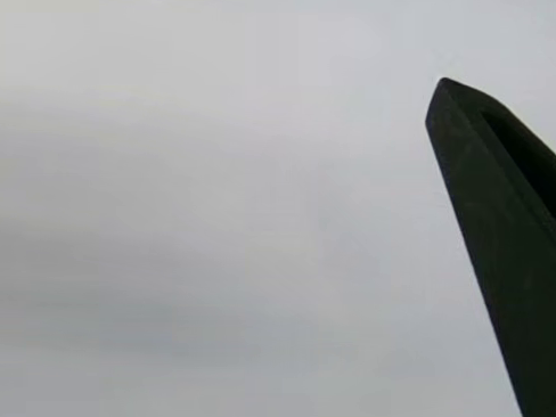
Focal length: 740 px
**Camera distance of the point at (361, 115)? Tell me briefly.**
From the viewpoint of this photo, the point at (361, 115) is 14.2 in away.

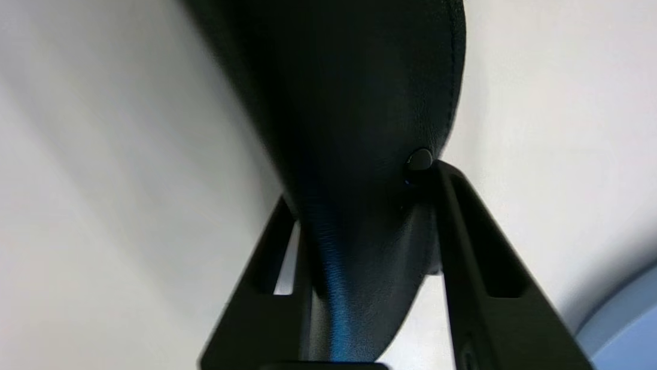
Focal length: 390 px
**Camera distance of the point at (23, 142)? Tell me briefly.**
From the viewpoint of this photo, the point at (23, 142) is 5.4 in away.

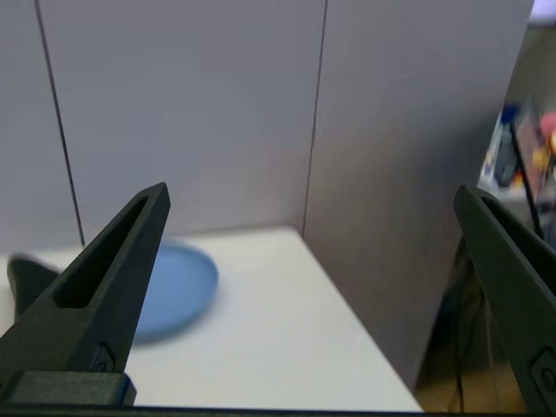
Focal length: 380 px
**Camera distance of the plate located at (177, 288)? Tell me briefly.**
From the viewpoint of this photo, the plate located at (177, 288) is 21.6 in away.

